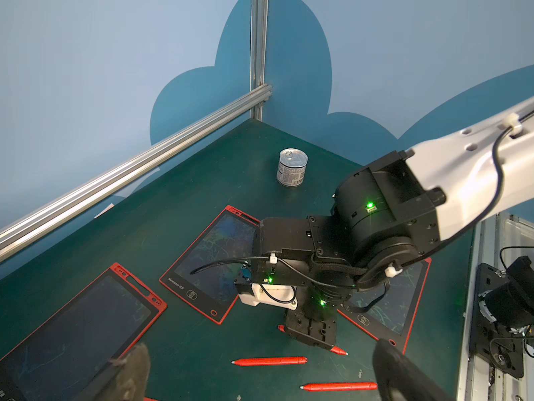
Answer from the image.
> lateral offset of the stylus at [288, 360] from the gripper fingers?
Right 4.3 centimetres
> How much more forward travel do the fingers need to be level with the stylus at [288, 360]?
15.6 centimetres
